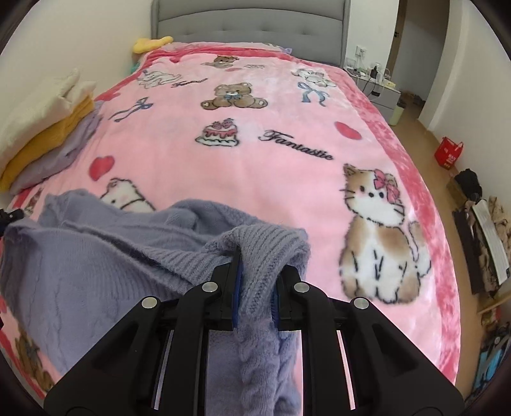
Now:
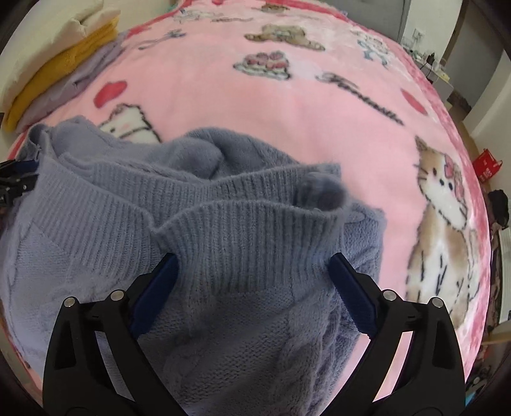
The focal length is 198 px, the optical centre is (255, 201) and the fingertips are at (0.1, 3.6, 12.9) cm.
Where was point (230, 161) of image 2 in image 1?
[202, 218]
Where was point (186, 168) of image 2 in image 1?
[176, 224]
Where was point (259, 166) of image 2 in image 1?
[220, 219]
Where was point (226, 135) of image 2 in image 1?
[197, 202]
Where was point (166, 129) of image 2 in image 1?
[156, 199]
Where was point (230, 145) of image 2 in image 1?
[200, 209]
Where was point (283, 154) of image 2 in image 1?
[234, 209]
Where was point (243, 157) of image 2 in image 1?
[209, 215]
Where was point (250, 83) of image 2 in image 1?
[210, 154]
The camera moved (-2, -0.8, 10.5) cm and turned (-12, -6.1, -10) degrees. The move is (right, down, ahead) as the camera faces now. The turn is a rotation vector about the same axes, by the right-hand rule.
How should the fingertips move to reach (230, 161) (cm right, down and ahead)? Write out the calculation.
In image 1: (202, 218)
Lens distortion: small
Corrected for the turn = (202, 218) rotated by (12, 6.1, 10) degrees = (225, 169)
Shift in y = 169 − 161 = 8 px, too small to triangulate
Depth ≈ 15.4 cm
Right of the camera = (x − centre x) × depth ÷ focal length = (230 − 255) × 15.4 ÷ 198 = -1.9 cm
Down from the camera = (y − centre y) × depth ÷ focal length = (161 − 201) × 15.4 ÷ 198 = -3.1 cm
From the fingertips = (right, down, depth) − fingertips = (-1.9, -3.1, 15.4) − (0.1, 3.6, 12.9) = (-2.0, -6.7, 2.5) cm
Is that point where the fingertips would close? no
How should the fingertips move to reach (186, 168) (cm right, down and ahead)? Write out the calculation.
In image 1: (176, 224)
Lens distortion: too large to triangulate
Depth ≈ 13.5 cm
Right of the camera ≈ -4.9 cm
Down from the camera ≈ -2.4 cm
From the fingertips = (right, down, depth) − fingertips = (-4.9, -2.4, 13.5) − (0.1, 3.6, 12.9) = (-5.0, -6.0, 0.6) cm
Is that point where the fingertips would close? no
